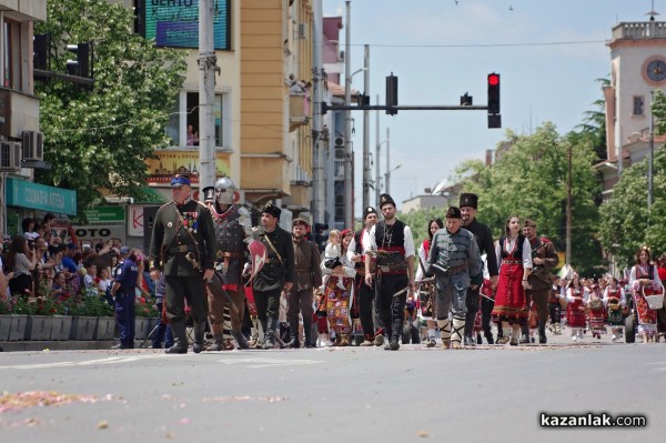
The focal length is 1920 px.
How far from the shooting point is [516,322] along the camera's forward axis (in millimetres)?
27016

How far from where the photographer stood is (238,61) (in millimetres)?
54625

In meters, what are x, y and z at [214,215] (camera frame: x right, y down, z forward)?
(-1.41, -0.07, 22.83)

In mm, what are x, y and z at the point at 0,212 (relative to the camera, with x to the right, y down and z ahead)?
(-6517, -174, 37562)

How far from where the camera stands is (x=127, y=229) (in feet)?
170

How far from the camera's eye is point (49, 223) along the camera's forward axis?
31.9m

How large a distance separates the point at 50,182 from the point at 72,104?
1936 millimetres

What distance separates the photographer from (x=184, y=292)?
20.6 metres

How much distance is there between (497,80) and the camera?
42.5 meters

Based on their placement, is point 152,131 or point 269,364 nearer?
point 269,364

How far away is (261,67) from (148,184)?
632 cm

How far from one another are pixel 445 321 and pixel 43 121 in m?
24.4

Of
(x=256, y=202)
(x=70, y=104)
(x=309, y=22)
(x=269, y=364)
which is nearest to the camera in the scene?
(x=269, y=364)

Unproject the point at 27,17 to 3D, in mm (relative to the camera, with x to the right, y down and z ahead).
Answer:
(-6314, -4217, 39562)

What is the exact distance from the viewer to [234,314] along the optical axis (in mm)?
23062

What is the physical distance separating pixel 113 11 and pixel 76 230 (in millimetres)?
7578

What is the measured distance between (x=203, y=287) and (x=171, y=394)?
282 inches

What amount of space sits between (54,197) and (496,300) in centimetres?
1722

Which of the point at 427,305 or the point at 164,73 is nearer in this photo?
the point at 427,305

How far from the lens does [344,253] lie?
27.7m

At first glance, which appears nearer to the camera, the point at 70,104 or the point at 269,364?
the point at 269,364

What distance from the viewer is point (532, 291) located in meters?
28.6

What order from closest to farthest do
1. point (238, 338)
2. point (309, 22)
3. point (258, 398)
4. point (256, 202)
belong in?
1. point (258, 398)
2. point (238, 338)
3. point (256, 202)
4. point (309, 22)
